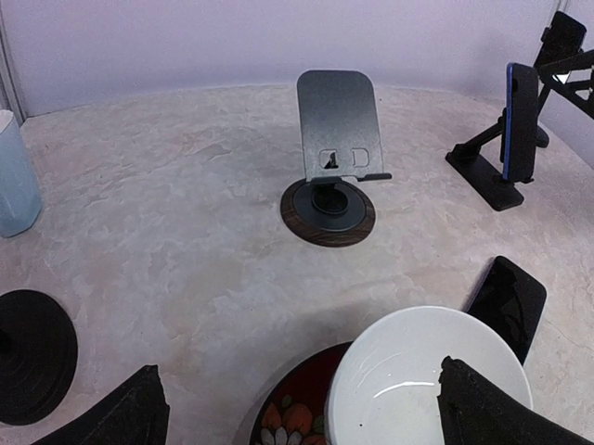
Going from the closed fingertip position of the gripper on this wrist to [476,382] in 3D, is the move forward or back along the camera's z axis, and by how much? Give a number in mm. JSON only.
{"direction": "back", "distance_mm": 21}

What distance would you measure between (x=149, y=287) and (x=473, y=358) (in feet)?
0.78

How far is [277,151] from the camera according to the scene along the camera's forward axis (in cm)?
38.6

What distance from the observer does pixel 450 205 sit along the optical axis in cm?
35.2

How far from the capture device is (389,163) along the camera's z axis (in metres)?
0.40

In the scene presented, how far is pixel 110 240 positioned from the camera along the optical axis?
0.27m

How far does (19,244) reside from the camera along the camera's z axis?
24.4 centimetres

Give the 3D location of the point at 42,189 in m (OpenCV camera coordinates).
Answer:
(-0.298, -0.039, 0.299)

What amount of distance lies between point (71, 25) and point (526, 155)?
683 millimetres

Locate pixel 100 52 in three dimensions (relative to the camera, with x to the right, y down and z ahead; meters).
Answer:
(-0.320, -0.278, 0.415)

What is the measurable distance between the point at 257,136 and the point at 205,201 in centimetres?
13.3

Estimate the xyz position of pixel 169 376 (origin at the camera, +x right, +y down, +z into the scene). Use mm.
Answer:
(-87, 104, 194)

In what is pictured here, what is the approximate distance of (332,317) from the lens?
242 mm

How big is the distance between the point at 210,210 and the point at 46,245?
17.0cm

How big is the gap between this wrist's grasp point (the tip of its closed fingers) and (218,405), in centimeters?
12.5

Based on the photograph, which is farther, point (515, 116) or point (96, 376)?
point (515, 116)

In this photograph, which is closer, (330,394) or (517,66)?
(330,394)

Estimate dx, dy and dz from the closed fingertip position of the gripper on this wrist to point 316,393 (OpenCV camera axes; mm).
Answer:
(10, 57, 94)

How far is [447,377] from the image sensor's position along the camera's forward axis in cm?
8.8

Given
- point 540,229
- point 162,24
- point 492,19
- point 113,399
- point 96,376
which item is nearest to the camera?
point 113,399

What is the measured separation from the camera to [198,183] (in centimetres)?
33.1

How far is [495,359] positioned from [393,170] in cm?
27.2

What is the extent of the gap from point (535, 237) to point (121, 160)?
1.689 ft

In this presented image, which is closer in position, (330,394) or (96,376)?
(330,394)

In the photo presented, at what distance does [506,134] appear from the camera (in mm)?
319

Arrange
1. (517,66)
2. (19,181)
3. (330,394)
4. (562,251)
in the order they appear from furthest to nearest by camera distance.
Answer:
(562,251)
(517,66)
(19,181)
(330,394)

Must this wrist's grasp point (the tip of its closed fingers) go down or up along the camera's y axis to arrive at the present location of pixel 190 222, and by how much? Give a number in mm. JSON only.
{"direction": "up", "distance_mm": 51}
